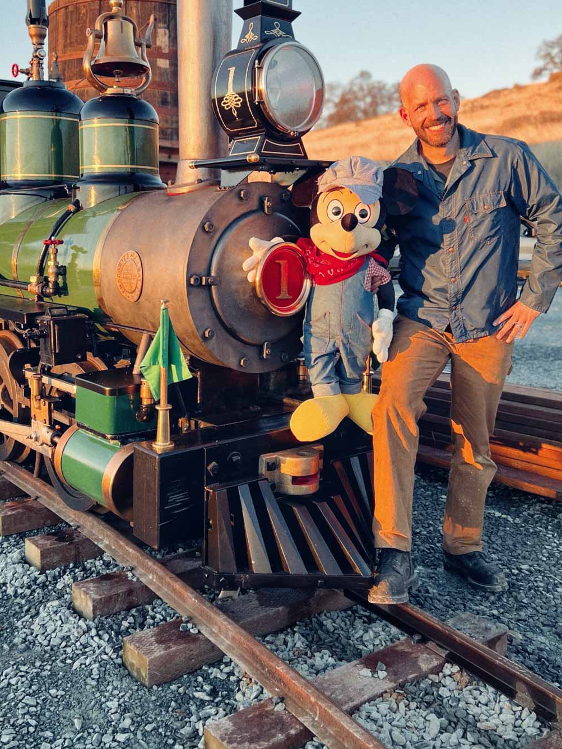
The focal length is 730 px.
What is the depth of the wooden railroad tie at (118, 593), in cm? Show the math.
Opposite edges: (72, 605), (146, 585)
Physical size ~ 32.6 cm
Size in pixels = sqrt((146 - 72)**2 + (605 - 585)**2) = 77 px
Distance from the camera = focal length * physical size / size in pixels = 730 * 32.6 / 77 = 309.1 cm
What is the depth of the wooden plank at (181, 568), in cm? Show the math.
Opposite edges: (161, 563), (202, 563)
Physical size ~ 18.0 cm
Size in pixels = 202 - 161 = 41 px
Distance from the camera = focal length * physical size / size in pixels = 730 * 18.0 / 41 = 320.5 cm
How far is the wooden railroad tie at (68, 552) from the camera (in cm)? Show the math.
Opposite edges: (26, 560), (95, 544)
Physical size ~ 35.0 cm
Size in pixels = sqrt((95 - 26)**2 + (560 - 544)**2) = 71 px
Distance from the camera = focal length * physical size / size in pixels = 730 * 35.0 / 71 = 359.9 cm
